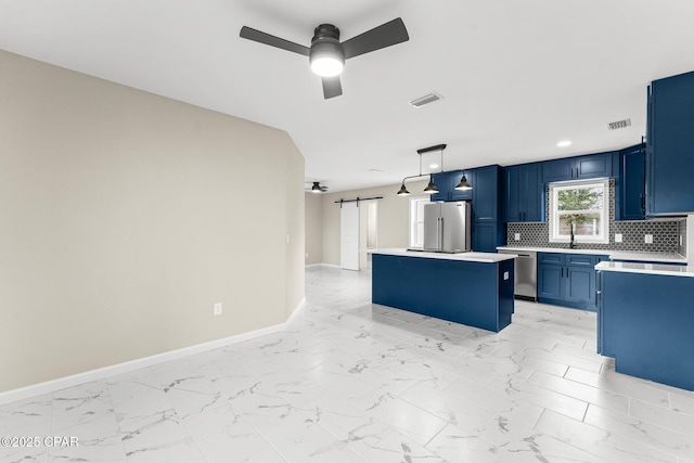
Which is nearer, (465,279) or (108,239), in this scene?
(108,239)

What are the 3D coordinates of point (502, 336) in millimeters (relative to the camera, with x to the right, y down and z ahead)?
(1785, 1206, 3449)

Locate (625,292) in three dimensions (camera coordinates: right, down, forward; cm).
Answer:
(241, 53, 261)

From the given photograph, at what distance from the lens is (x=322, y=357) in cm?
288

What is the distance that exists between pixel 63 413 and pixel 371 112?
11.5ft

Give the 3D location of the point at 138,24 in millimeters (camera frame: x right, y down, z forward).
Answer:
(-1282, -1272, 1847)

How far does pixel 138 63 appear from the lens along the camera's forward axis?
2.28m

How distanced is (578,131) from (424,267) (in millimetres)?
2565

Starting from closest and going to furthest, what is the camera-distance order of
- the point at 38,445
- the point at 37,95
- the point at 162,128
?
the point at 38,445, the point at 37,95, the point at 162,128

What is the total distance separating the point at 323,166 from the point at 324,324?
3150 mm

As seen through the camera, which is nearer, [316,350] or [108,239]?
[108,239]

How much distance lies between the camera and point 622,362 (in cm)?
258

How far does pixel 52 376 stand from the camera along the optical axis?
2.27 metres

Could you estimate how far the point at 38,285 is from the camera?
224cm

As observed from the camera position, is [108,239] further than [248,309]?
No

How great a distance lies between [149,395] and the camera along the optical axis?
2.22 metres

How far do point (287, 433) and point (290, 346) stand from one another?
1366 mm

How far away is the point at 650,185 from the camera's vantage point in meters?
2.60

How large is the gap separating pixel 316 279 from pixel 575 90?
597cm

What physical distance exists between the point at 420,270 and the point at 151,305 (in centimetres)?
327

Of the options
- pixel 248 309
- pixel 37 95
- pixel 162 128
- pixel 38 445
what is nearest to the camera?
pixel 38 445

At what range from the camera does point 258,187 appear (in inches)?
138

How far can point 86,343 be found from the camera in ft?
7.91
